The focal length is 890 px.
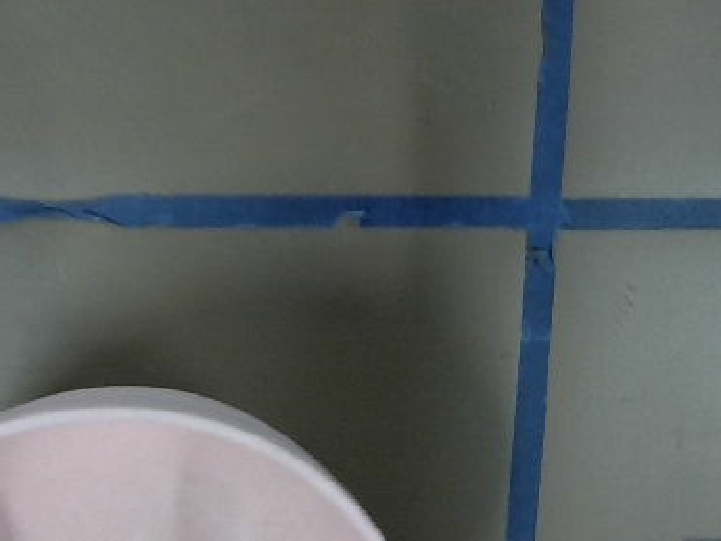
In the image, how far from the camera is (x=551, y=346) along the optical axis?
27.4cm

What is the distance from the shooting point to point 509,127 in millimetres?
257

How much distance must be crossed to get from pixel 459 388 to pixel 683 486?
84 mm

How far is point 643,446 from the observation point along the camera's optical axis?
285mm

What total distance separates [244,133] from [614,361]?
133mm

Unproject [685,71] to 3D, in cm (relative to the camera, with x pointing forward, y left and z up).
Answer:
(26.2, -9.6, 5.9)

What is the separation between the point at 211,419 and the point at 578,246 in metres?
0.123

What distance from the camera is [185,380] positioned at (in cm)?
25.9

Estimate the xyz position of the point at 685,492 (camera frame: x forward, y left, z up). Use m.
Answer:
(0.291, -0.105, -0.072)

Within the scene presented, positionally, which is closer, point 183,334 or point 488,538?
point 183,334

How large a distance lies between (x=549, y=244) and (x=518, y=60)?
5.5 cm

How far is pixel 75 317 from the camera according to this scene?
0.820 feet

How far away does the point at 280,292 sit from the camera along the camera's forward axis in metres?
0.257

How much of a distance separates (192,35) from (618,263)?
0.142 meters

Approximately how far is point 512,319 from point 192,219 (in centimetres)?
10.0

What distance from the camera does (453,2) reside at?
247mm

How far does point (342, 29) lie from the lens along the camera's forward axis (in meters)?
0.244

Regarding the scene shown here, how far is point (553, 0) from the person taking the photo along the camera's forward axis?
251 millimetres

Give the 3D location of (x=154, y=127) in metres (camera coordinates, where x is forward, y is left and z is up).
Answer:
(0.242, 0.057, 0.039)
